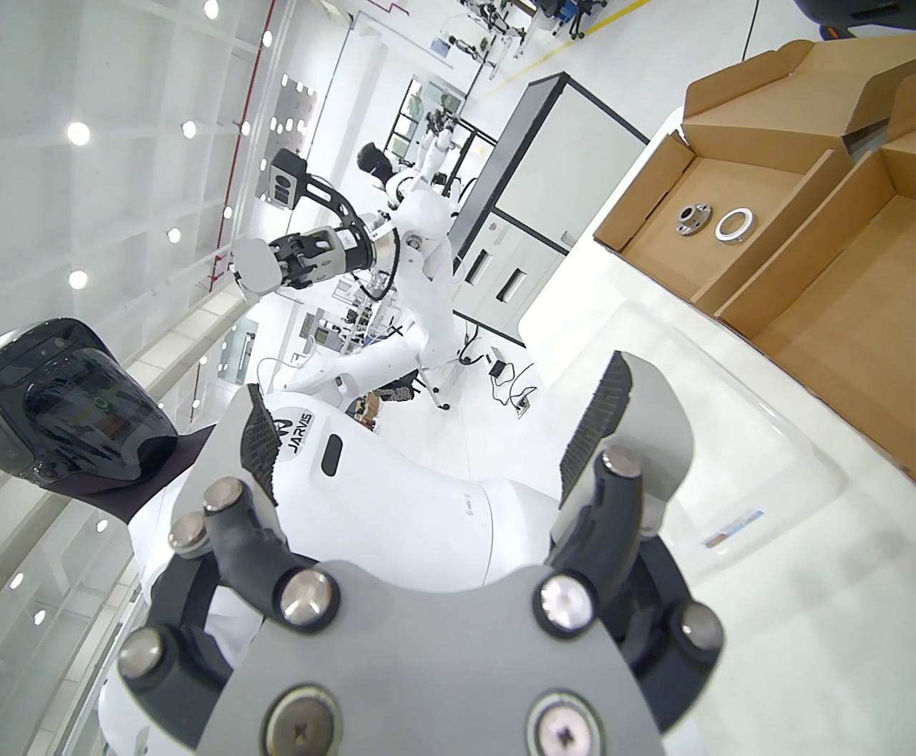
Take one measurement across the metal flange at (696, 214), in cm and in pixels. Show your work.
Physical span ≈ 5.7 cm
Endpoints: (679, 232), (707, 204)
Span in pixels = sqrt((707 - 679)^2 + (232 - 204)^2) = 40 px
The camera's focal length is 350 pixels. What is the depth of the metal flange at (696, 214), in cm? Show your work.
Distance = focal length * physical span / span in pixels = 350 * 5.7 / 40 = 49.9 cm
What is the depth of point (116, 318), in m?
3.623
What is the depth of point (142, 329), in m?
4.037
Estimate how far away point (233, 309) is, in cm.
491.8
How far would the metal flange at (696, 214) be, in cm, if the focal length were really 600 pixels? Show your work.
Distance = focal length * physical span / span in pixels = 600 * 5.7 / 40 = 85.5 cm
